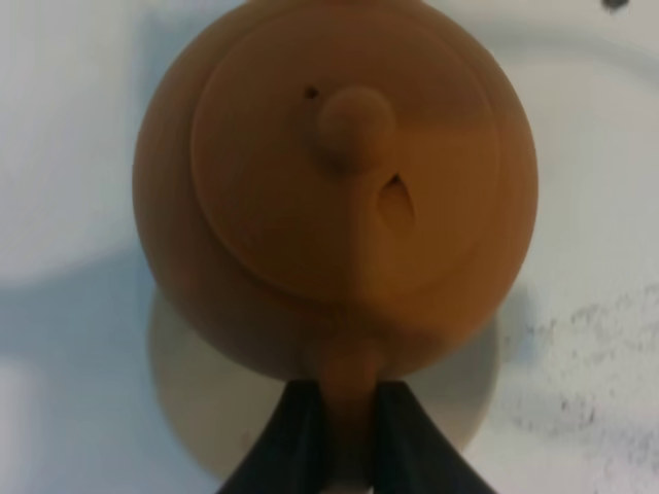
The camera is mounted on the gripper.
Query: How far does the brown teapot at [335, 185] sit from the surface at [503, 439], in cm? No need to be exact. Format: JSON
Result: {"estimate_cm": 13}
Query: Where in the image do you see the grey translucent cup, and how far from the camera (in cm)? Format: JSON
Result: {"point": null, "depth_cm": null}
Query: Find the beige coaster and give the pixel. Format: JSON
Result: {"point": [191, 395]}
Query: Which is farther away in this picture, the surface at [322, 218] or the surface at [189, 356]? Format: JSON
Result: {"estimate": "surface at [189, 356]"}
Query: How far away from the viewer does the surface at [615, 159] sit, in cm? No need to be exact. Format: JSON
Result: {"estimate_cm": 21}
